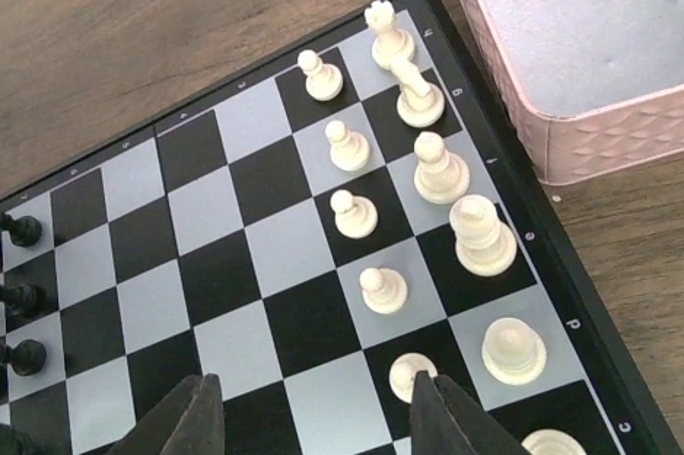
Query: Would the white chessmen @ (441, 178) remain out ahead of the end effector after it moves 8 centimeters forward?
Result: yep
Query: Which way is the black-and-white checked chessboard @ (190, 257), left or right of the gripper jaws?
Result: left
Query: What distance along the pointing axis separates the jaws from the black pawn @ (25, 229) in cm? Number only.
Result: 16.6
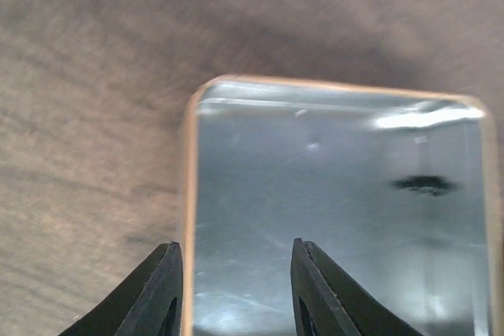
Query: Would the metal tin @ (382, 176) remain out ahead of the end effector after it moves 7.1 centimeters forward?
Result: yep
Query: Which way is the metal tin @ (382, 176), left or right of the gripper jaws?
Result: right
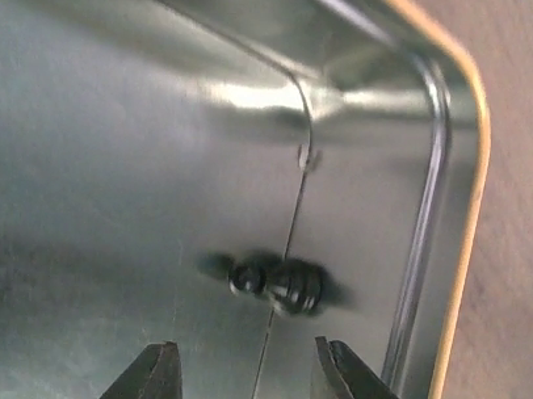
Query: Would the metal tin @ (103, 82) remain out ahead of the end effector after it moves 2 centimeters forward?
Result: yep
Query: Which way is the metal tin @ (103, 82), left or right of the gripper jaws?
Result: left
